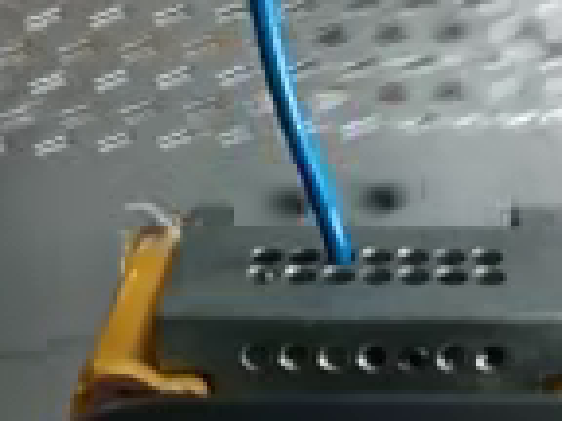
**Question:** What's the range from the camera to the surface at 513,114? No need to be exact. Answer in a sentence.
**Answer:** The surface at 513,114 is at a depth of 15 in.

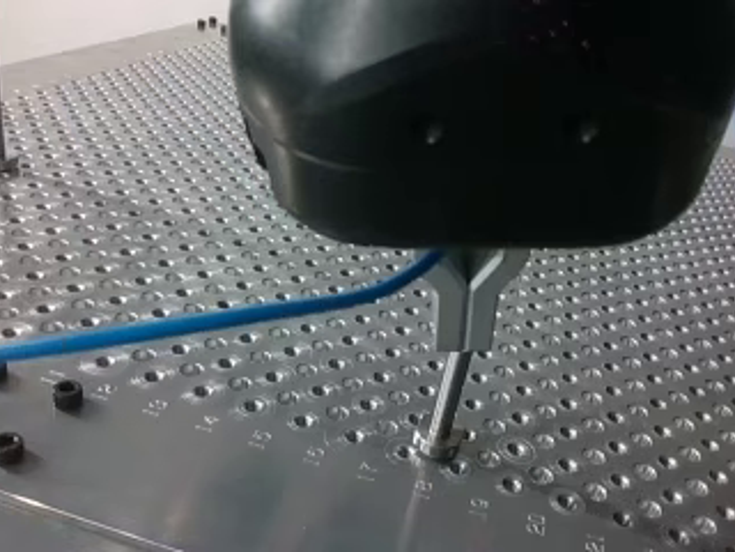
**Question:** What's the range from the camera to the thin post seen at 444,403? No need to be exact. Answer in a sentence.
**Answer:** The thin post seen at 444,403 is at a depth of 10 in.

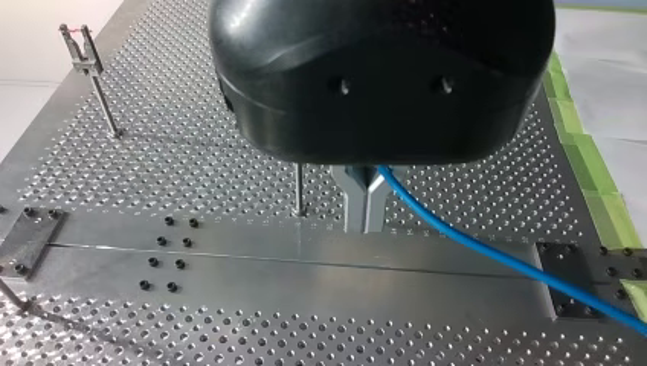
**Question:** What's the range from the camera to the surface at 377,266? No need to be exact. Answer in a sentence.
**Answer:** The surface at 377,266 is at a depth of 21 in.

